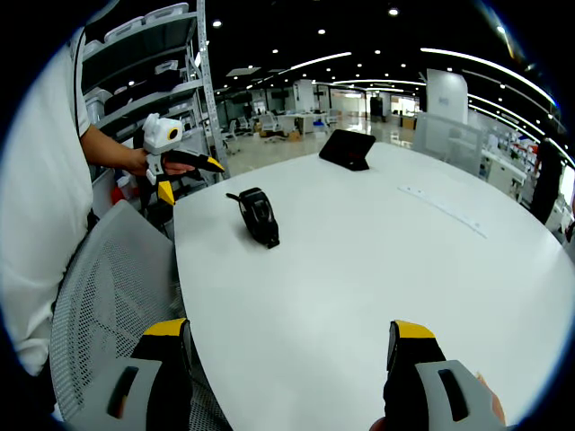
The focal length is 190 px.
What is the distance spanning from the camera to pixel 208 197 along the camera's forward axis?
1.756 feet

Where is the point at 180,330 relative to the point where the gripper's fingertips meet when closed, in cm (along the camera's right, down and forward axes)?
(-6.7, -0.3, -4.2)

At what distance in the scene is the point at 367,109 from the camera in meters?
4.614

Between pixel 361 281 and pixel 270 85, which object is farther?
pixel 270 85

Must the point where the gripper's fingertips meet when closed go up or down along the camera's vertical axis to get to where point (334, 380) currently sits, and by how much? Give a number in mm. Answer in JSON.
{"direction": "down", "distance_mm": 99}

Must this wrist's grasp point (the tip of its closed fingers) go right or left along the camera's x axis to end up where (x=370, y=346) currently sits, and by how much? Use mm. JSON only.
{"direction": "right", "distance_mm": 88}

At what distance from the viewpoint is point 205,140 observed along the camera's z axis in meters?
1.134

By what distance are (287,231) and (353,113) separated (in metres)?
5.947

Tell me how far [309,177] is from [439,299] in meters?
0.465

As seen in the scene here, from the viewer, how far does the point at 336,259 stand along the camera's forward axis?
29.0 cm

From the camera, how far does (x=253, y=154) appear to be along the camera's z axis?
3.302 m

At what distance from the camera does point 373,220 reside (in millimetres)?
358

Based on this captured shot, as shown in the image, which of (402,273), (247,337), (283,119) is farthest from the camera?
(283,119)

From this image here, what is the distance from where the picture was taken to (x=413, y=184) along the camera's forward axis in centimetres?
47.1

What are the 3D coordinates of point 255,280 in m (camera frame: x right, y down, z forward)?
(-0.052, 0.079, 0.272)

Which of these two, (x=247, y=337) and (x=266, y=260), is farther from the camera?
(x=266, y=260)

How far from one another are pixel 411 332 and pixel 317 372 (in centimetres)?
13.0

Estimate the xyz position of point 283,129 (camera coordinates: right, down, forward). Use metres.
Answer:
(-0.171, -2.452, 4.327)

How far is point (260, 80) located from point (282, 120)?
1.997 meters

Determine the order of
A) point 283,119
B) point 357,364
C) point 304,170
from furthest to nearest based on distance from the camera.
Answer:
1. point 283,119
2. point 304,170
3. point 357,364

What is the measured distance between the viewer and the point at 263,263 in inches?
11.78

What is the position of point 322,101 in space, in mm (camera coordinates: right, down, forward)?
(1005, -3864, 4872)

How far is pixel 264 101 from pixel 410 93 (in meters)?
4.488

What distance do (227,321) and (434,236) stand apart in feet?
1.277

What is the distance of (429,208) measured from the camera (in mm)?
371

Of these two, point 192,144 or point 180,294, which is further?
point 192,144

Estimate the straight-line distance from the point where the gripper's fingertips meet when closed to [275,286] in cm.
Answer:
13.9
